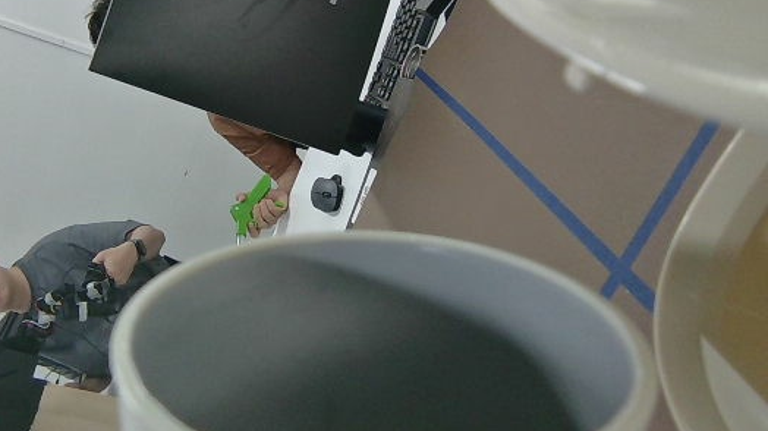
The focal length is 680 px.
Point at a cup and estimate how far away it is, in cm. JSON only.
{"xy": [336, 367], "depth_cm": 15.3}
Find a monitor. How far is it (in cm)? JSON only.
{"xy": [248, 8], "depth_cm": 80.1}
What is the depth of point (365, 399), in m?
0.153
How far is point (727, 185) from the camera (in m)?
0.182
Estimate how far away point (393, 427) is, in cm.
15.2
